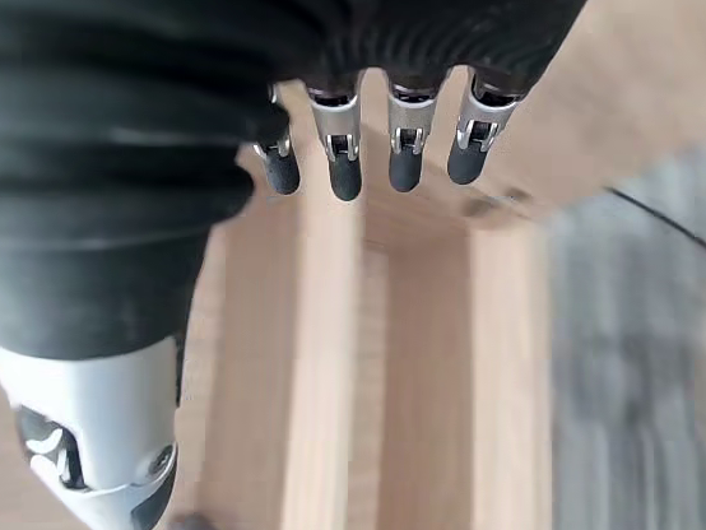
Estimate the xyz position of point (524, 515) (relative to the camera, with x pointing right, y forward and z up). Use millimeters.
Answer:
(252, 604, -370)

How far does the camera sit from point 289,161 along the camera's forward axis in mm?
165

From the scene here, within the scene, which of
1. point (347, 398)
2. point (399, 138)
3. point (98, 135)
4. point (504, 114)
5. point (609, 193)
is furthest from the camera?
point (609, 193)

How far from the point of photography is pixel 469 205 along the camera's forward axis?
66.8 cm

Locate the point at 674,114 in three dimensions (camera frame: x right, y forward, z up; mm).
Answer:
(380, 508, 178)

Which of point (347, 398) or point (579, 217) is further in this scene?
point (579, 217)

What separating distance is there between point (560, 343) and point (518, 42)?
672 millimetres

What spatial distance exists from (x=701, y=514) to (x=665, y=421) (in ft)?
0.374

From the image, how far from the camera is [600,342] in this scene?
62.3cm

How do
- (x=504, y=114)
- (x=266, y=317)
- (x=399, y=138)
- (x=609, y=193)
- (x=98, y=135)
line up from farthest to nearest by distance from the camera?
(x=609, y=193), (x=266, y=317), (x=399, y=138), (x=504, y=114), (x=98, y=135)

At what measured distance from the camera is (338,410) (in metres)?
0.363

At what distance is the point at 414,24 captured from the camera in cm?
7.0

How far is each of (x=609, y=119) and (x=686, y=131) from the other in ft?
0.440

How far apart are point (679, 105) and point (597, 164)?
0.391ft

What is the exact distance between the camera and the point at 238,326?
19.77 inches

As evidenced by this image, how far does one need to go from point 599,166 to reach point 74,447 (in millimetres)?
686

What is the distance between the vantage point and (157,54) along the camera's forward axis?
50 millimetres

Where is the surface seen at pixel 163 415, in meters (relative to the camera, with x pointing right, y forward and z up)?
(-0.045, 0.092, -0.036)

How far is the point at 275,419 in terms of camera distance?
42.5 centimetres

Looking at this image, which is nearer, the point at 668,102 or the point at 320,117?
the point at 320,117

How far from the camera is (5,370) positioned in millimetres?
69

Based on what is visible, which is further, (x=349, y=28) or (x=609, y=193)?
(x=609, y=193)

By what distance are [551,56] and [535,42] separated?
11 millimetres
